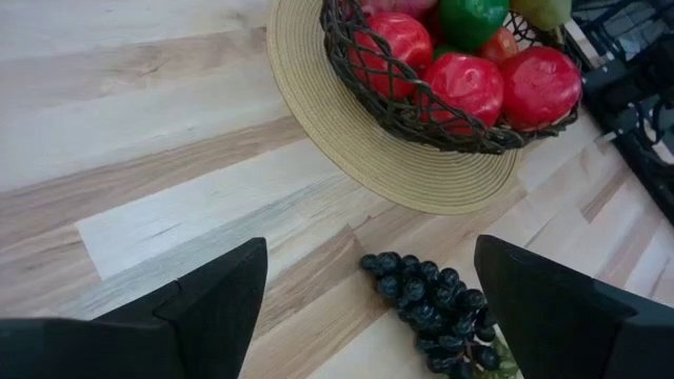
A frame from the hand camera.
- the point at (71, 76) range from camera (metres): 0.260
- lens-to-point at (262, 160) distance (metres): 0.304
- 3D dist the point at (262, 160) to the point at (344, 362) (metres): 0.183
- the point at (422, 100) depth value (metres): 0.290
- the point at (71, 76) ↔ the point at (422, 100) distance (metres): 0.279
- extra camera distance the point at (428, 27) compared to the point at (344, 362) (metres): 0.096
